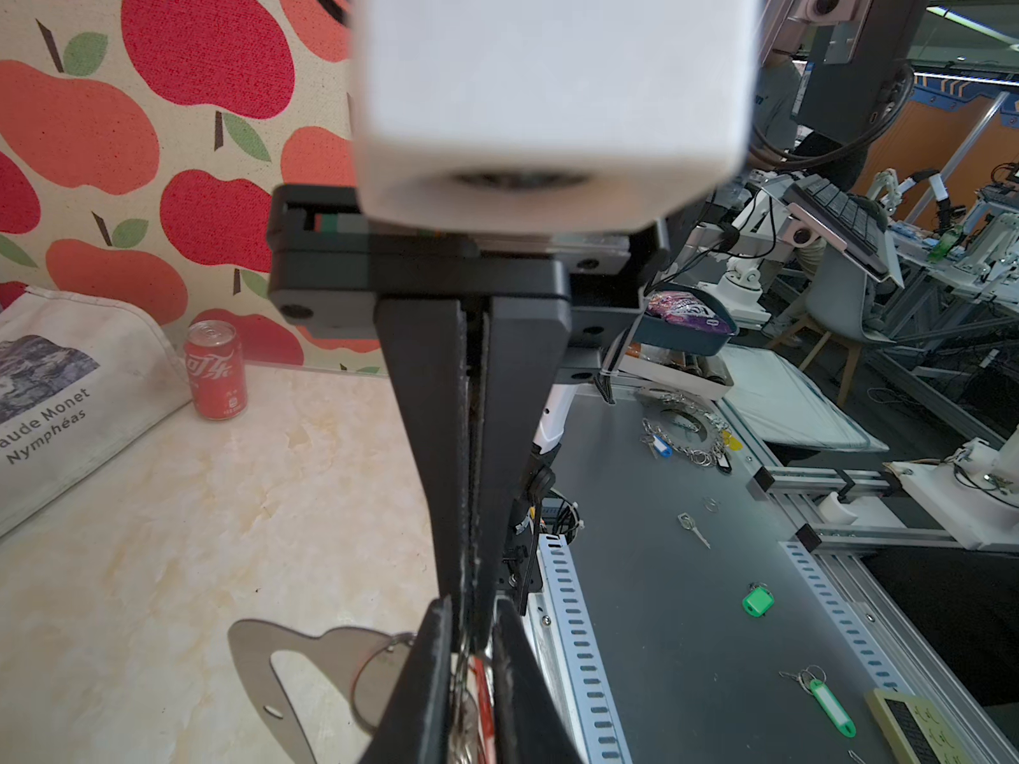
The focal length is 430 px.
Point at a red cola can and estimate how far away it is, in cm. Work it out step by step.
Pixel: (211, 346)
Opposite edges: (210, 320), (220, 420)
Apparent span = √((220 - 210)² + (420 - 320)²) = 100 px
Actual span ≈ 12.4 cm
Distance from the camera = focal length · actual span / apparent span = 430 · 12.4 / 100 = 53.3 cm
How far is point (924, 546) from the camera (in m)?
0.655
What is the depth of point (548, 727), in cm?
6.1
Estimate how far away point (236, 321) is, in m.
0.711
